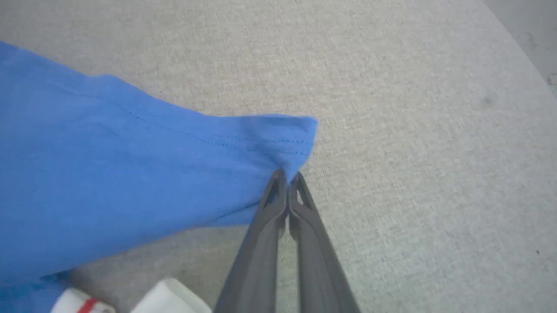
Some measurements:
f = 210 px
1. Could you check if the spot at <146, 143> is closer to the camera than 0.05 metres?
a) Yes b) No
b) No
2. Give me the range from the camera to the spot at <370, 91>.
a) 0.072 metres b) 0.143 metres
b) 0.143 metres
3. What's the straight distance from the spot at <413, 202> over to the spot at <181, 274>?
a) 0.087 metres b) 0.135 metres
b) 0.135 metres
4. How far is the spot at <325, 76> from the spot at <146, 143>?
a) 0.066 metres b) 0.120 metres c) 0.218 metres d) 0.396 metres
b) 0.120 metres
